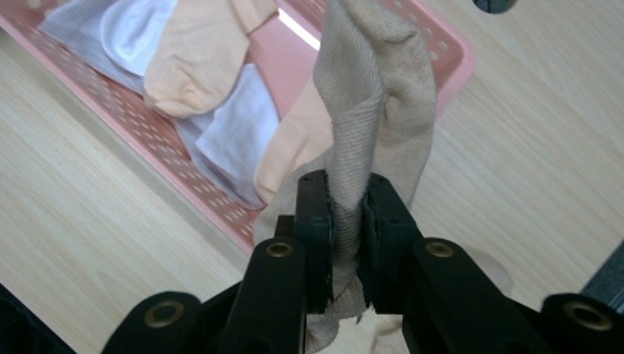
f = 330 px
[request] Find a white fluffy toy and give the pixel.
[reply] This image doesn't seem to have a white fluffy toy in it.
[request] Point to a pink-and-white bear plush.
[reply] I can't answer that: there isn't a pink-and-white bear plush in the photo.
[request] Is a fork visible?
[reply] nope
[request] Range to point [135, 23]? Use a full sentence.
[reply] Point [135, 23] appears at a camera distance of 297 mm.
